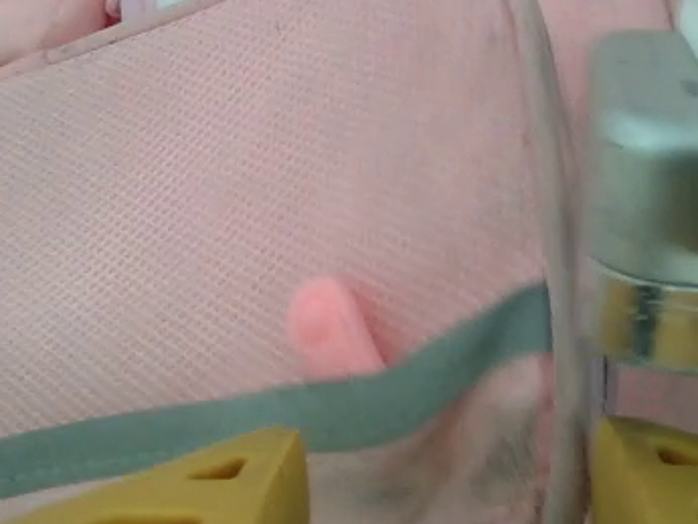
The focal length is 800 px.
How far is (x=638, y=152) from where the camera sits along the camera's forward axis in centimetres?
6.2

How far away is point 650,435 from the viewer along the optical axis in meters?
0.084

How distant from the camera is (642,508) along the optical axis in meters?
0.072

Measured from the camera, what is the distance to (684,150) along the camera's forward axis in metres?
0.061

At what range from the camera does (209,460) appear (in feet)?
0.286

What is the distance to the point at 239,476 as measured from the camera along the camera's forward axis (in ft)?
0.272

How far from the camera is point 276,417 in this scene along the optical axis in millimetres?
149
